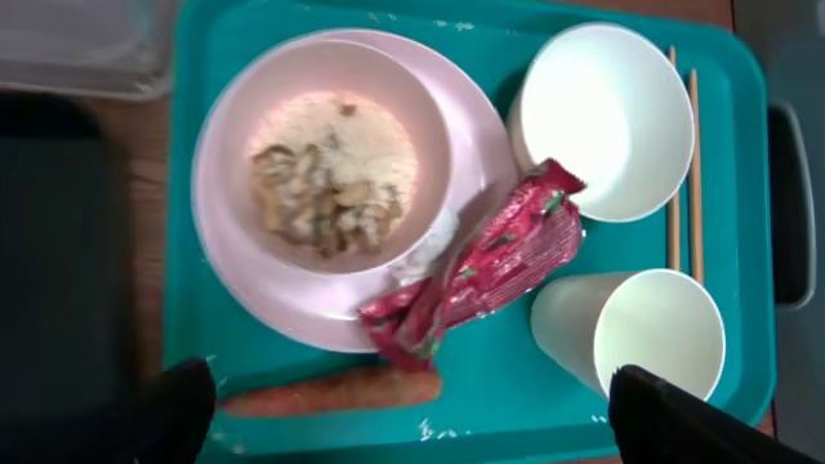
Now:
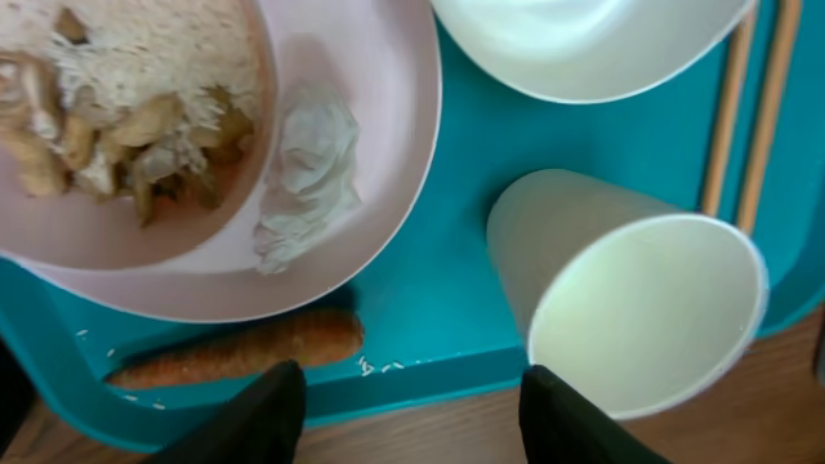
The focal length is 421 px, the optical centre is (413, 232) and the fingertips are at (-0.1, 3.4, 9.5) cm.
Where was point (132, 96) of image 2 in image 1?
[351, 178]
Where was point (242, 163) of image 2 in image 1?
[390, 234]
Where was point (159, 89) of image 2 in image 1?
[365, 178]
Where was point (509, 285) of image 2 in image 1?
[556, 347]
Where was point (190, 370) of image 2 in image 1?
[300, 396]
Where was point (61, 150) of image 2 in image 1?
[292, 203]
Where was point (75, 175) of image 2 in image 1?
[289, 223]
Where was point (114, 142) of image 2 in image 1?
[333, 201]
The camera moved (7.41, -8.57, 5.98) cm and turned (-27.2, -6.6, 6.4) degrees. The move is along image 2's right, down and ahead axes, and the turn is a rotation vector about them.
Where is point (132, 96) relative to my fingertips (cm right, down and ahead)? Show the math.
Same point in image 1: (351, 178)
Lens distortion: small
Without the rotation = (351, 178) rotated by (27.2, 6.6, -6.4) degrees = (374, -48)
Disparity in x = 374 - 132 = 242 px
Pixels from centre = 374 - 413 = -39 px
Depth = (focal length * move right - pixels from centre * move ahead) / disparity = (421 * 7.41 - (-39) * 5.98) / 242 = (3119.61 - (-233.22)) / 242 = 3352.83 / 242 = 13.9 cm
Right of the camera ≈ -9.5 cm
Down from the camera ≈ -4.6 cm
Offset = (right, down, depth) - fingertips = (-9.5, -4.6, 13.9) - (-0.1, 3.4, 9.5) = (-9.4, -8.0, 4.4) cm
Is that point where the fingertips would close? no
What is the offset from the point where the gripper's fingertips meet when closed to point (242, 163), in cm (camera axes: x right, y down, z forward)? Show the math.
Same point in image 1: (390, 234)
Lens distortion: small
Without the rotation = (390, 234) rotated by (27.2, 6.6, -6.4) degrees = (428, 18)
Disparity in x = 428 - 242 = 186 px
Pixels from centre = 428 - 413 = 15 px
Depth = (focal length * move right - pixels from centre * move ahead) / disparity = (421 * 7.41 - 15 * 5.98) / 186 = (3119.61 - 89.7) / 186 = 3029.91 / 186 = 16.3 cm
Right of the camera = (x - centre x) * depth / focal length = (242 - 413) * 16.3 / 421 = -6.6 cm
Down from the camera = (y - centre y) * depth / focal length = (163 - 232) * 16.3 / 421 = -2.7 cm
Offset = (right, down, depth) - fingertips = (-6.6, -2.7, 16.3) - (-0.1, 3.4, 9.5) = (-6.5, -6.1, 6.8) cm
Is that point where the fingertips would close? no
